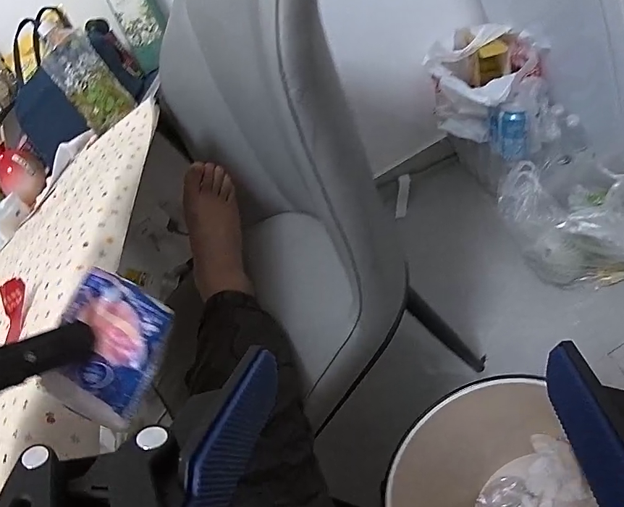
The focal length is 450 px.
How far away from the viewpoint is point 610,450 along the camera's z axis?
67 mm

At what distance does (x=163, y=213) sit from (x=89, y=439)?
1075 mm

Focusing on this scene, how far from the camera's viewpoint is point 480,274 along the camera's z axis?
100.2cm

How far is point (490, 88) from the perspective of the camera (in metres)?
0.842

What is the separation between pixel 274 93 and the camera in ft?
1.305

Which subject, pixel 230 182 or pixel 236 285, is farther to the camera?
pixel 230 182

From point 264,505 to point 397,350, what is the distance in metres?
0.721

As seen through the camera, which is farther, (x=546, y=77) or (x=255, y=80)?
(x=546, y=77)

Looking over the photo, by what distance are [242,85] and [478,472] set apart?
650 millimetres

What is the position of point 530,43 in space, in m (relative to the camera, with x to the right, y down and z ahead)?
(0.488, -0.491, 0.854)

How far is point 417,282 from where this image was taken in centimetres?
109.9

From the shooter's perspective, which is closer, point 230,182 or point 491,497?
point 491,497

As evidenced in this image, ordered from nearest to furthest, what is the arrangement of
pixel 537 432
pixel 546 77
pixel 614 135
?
pixel 537 432, pixel 614 135, pixel 546 77

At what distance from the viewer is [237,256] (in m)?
0.672

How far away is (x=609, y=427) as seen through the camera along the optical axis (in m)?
0.070

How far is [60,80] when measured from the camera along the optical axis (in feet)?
1.975

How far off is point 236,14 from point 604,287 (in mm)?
873

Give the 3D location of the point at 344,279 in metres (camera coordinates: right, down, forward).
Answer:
(0.044, 0.036, 0.602)

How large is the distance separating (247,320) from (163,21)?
784mm

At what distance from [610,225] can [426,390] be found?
506 mm

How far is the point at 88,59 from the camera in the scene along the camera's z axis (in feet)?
1.981

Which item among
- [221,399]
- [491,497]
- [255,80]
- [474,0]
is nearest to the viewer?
[221,399]

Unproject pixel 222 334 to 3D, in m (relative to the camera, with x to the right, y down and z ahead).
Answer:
(-0.110, 0.097, 0.526)
